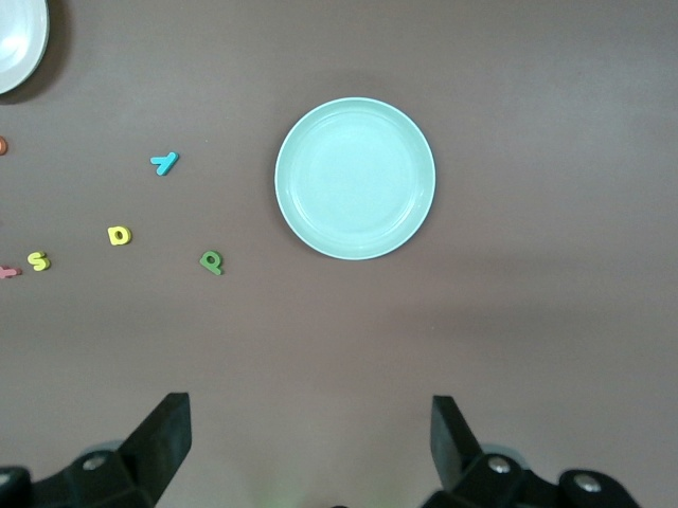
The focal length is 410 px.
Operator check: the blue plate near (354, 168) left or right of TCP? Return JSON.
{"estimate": "right"}
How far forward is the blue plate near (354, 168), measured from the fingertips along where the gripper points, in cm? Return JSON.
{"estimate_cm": 37.8}
